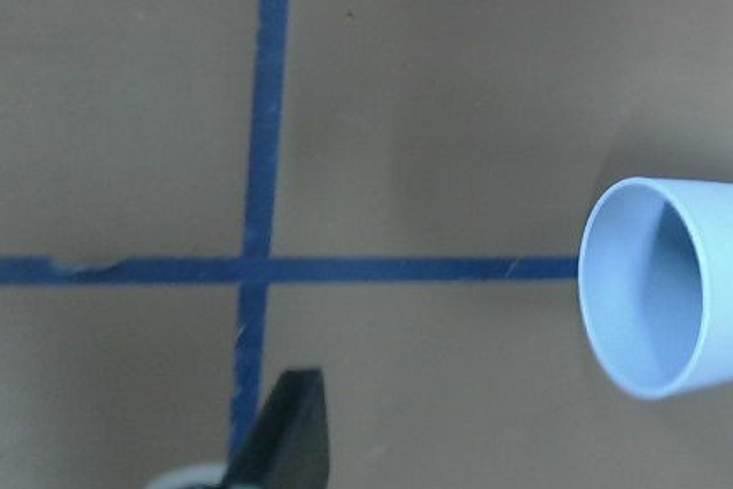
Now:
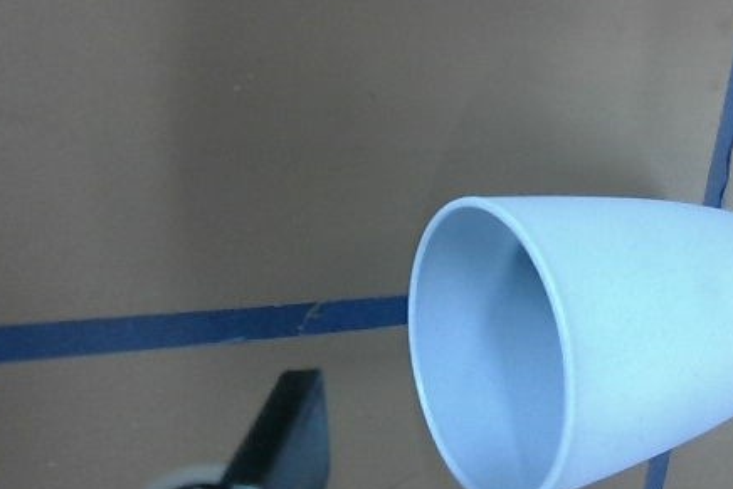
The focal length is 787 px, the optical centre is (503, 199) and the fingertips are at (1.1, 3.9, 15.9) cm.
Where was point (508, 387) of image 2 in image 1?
[651, 315]
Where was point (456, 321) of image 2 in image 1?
[614, 270]
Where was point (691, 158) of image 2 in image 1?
out of view
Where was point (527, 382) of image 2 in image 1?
[664, 310]
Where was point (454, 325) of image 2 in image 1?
[612, 273]
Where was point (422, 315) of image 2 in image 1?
[590, 264]
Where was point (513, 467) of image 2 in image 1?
[657, 365]
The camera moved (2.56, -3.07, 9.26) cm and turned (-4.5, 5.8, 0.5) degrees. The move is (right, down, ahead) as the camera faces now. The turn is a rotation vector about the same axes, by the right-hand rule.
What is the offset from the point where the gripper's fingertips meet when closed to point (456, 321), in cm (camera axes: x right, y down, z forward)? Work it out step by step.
Match in image 1: (614, 270)
Lens distortion: small
Without the rotation = (614, 270) rotated by (4.5, -5.8, -0.5) degrees = (534, 207)
Parallax in y = 207 − 321 = -114 px
Pixels from centre = 207 − 199 = 8 px
Depth = (focal length × move down − pixels from centre × move ahead) ÷ parallax = (787 × (-3.07) − 8 × 9.26) ÷ (-114) = (-2416.09 − 74.08) ÷ (-114) = -2490.17 ÷ (-114) = 21.8 cm
Right of the camera = (x − centre x) × depth ÷ focal length = (456 − 503) × 21.8 ÷ 787 = -1.3 cm
Down from the camera = (y − centre y) × depth ÷ focal length = (321 − 199) × 21.8 ÷ 787 = 3.4 cm
From the fingertips = (right, down, depth) − fingertips = (-1.3, 3.4, 21.8) − (1.1, 3.9, 15.9) = (-2.4, -0.5, 5.9) cm
Between the fingers? no
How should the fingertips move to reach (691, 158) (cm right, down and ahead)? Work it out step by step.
Match in image 1: out of view, so can't triangulate
Depth ≈ 26.9 cm
Right of the camera = (x − centre x) × depth ÷ focal length = (691 − 503) × 26.9 ÷ 787 = 6.4 cm
Down from the camera = (y − centre y) × depth ÷ focal length = (158 − 199) × 26.9 ÷ 787 = -1.4 cm
From the fingertips = (right, down, depth) − fingertips = (6.4, -1.4, 26.9) − (1.1, 3.9, 15.9) = (5.3, -5.3, 11.0) cm
Between the fingers? no
